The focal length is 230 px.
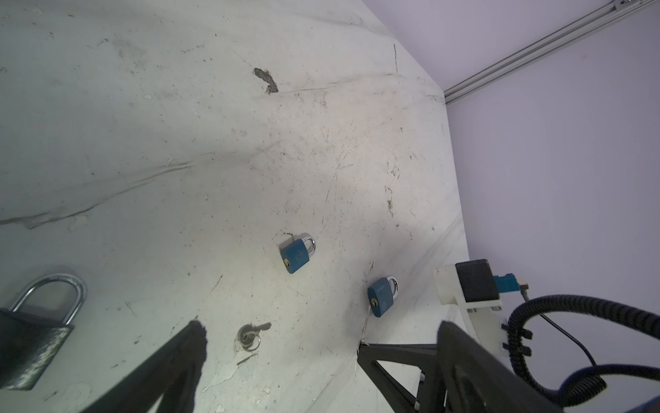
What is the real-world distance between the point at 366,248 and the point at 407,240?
0.385 ft

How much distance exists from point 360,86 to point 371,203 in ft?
0.626

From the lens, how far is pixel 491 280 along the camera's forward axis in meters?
0.195

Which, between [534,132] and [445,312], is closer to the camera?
[445,312]

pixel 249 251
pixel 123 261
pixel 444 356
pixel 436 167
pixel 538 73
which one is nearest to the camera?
pixel 444 356

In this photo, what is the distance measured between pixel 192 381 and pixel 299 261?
155 mm

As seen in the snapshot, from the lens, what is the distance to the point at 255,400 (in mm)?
196

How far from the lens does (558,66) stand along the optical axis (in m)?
0.574

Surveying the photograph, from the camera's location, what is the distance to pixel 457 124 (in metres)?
0.727

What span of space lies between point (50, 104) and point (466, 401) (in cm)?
26.2

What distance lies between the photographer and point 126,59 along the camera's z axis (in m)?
0.173

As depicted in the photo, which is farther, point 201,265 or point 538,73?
point 538,73

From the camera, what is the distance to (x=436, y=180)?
0.550 meters

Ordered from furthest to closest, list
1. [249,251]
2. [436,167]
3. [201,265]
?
[436,167]
[249,251]
[201,265]

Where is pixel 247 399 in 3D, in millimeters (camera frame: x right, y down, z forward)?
(-69, 148, 192)

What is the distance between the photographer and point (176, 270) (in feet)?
0.566

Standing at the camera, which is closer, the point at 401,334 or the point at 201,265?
the point at 201,265

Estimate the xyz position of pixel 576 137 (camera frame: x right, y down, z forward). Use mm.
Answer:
(558, -147, 539)

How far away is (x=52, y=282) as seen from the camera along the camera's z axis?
130 mm

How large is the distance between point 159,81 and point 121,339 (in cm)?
18.0

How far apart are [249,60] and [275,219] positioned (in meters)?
0.165

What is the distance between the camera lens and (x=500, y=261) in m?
0.616

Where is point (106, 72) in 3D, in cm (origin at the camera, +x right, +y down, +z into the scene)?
(-16.3, -9.1, 16.3)
